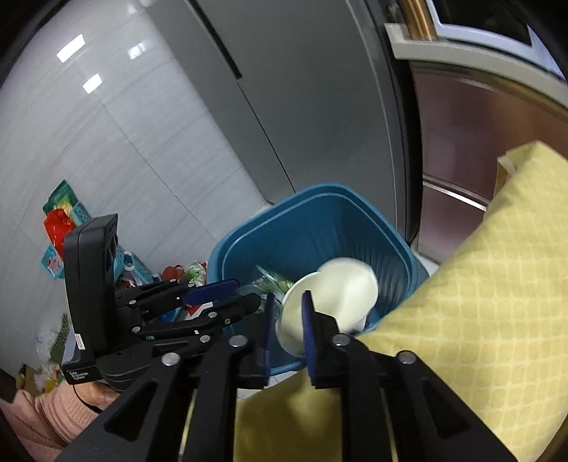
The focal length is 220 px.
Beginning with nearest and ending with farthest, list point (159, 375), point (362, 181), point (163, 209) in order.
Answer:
point (159, 375), point (362, 181), point (163, 209)

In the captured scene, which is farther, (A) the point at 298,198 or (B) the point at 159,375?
(A) the point at 298,198

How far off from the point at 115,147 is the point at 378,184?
45.00 inches

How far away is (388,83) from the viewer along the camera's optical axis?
1.115 ft

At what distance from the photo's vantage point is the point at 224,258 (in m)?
0.262

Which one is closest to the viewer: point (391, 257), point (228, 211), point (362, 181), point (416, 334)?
point (416, 334)

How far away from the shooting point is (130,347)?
9.4cm

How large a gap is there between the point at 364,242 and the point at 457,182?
42.6 cm

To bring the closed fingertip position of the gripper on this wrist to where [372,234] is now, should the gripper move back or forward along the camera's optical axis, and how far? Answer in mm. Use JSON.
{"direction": "forward", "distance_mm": 106}

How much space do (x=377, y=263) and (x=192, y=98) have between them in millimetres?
1136

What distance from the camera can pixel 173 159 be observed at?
3.132 feet

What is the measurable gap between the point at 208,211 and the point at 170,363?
124.8 cm

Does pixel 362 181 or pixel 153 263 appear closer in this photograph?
pixel 362 181

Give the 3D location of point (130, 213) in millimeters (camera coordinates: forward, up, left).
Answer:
(933, 168, 822)

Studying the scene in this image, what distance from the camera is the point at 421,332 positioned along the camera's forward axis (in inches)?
3.51

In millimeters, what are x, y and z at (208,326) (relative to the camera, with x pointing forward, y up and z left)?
(128, -52, 49)

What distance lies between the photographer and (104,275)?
3.36 inches

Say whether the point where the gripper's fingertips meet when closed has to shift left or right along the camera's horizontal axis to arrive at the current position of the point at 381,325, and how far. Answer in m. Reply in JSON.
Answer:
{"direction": "right", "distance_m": 0.050}

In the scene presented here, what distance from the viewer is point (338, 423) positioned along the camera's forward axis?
0.077 metres

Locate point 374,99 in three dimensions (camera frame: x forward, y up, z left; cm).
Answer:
(36.3, 31.3, -19.1)

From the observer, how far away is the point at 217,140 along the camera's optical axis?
1.048 meters

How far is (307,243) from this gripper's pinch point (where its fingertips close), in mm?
210

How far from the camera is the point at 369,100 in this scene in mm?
374

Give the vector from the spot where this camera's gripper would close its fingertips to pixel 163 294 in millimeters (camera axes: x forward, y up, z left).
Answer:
(34, -5, 106)

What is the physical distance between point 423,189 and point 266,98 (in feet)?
1.876

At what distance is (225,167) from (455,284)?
123.5cm
